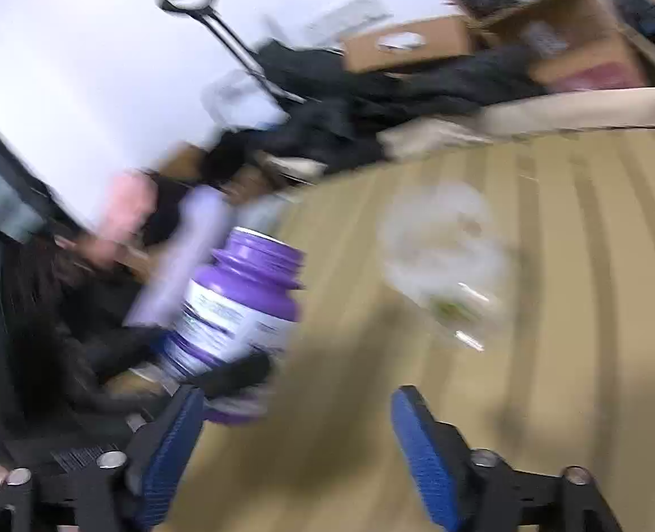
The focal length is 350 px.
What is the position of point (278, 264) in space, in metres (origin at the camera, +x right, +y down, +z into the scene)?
(-0.024, -0.001, 0.176)

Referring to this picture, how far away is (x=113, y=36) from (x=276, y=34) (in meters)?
0.766

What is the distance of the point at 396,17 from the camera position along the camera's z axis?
0.732 m

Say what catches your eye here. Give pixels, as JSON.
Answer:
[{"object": "clear crumpled plastic container", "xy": [450, 265]}, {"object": "table", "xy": [614, 310]}]

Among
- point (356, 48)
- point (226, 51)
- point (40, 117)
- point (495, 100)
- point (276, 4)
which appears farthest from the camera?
point (40, 117)

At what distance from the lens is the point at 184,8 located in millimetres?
616

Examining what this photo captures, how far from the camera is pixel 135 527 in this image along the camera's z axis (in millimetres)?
49

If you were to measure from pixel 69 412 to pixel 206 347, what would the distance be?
0.259 feet

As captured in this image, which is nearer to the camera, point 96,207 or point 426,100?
point 426,100

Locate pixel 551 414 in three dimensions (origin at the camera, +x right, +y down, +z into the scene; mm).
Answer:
(127, 78, 152)

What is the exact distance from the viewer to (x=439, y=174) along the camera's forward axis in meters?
0.379

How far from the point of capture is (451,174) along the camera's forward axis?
0.366m

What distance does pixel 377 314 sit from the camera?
0.923 feet

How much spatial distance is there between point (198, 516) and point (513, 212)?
0.371 meters

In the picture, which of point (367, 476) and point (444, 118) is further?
point (444, 118)

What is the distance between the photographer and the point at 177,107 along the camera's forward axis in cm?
124.2

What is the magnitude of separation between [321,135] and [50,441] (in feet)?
2.057

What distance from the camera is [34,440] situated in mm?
104
